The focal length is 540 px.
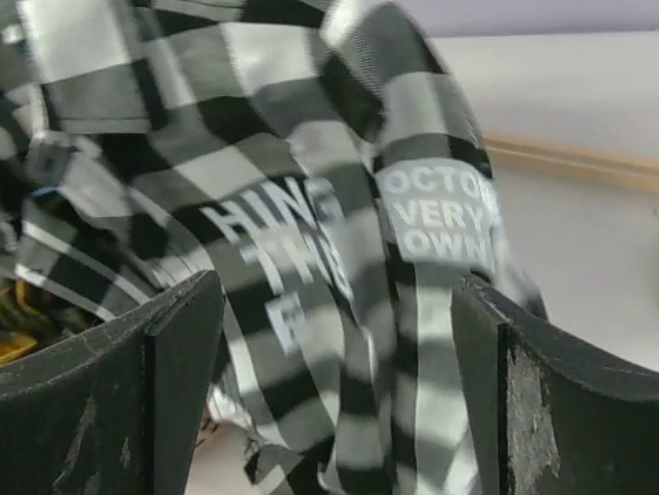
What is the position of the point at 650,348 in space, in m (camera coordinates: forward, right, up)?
(0.493, 0.300, -0.095)

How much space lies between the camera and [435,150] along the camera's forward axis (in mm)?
247

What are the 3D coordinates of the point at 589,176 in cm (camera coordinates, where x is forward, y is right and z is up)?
(57.7, 28.7, 7.8)

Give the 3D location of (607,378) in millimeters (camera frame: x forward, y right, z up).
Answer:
(73, 38, -18)

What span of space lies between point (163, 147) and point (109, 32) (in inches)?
2.45

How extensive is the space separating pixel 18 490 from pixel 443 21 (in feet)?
2.471

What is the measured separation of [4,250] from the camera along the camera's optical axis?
1.213 feet

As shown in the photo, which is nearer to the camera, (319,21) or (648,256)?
(319,21)

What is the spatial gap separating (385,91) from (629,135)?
480mm

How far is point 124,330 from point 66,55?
0.203 m

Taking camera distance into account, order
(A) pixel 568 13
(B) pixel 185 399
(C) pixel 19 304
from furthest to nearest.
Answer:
(A) pixel 568 13, (C) pixel 19 304, (B) pixel 185 399

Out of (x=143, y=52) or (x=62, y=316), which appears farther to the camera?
(x=62, y=316)

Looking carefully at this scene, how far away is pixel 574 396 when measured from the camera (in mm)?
67

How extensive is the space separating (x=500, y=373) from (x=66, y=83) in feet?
0.800

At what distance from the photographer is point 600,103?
620mm

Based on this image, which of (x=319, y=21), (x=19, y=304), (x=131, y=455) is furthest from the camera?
(x=19, y=304)

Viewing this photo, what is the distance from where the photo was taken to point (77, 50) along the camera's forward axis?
0.254 m

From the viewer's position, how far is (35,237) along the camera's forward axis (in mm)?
358

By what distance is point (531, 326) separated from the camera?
9.9 centimetres

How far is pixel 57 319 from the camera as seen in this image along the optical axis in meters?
0.517

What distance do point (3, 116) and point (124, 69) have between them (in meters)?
0.136

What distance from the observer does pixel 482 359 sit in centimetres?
11.1

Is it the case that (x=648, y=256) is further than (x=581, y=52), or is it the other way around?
(x=581, y=52)
